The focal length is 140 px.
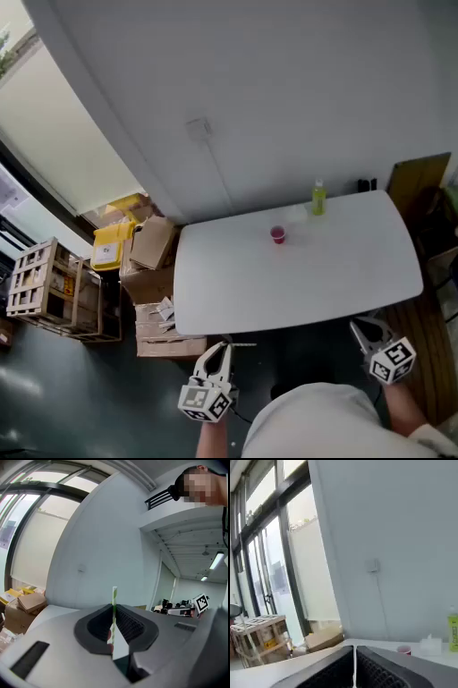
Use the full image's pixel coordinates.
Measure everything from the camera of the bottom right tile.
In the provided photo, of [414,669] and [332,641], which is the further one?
[332,641]

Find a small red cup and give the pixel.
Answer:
[403, 651]

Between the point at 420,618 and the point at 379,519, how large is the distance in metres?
0.668

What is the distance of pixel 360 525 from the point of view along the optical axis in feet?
3.080

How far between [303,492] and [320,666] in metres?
2.032

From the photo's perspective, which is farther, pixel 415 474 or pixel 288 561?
pixel 288 561

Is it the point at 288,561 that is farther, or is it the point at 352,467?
the point at 288,561

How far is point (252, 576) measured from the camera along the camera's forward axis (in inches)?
103.60

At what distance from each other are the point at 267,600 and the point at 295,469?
2074 millimetres

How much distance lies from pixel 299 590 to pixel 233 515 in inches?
133.42

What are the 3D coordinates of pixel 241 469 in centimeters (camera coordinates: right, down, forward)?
(-274.8, -272.9, 288.4)

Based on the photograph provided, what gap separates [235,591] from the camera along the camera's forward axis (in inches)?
123.36

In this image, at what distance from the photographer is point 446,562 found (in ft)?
2.183

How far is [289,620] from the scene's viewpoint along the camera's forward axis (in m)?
2.033

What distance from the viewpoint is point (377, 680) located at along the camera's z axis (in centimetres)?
7.7

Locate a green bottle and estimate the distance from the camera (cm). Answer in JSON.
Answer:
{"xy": [455, 632], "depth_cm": 47.7}

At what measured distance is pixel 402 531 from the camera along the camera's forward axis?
789mm

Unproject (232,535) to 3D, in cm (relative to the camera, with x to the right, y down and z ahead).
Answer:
(-300.0, -101.6, 328.4)

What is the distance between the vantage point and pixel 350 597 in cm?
103.1
